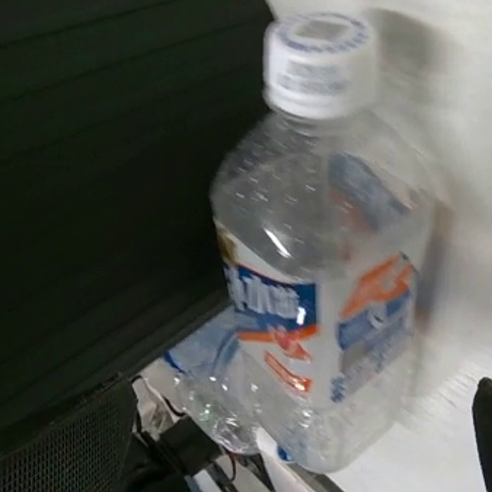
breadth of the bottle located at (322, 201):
7.0 cm
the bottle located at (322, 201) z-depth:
16.6 cm
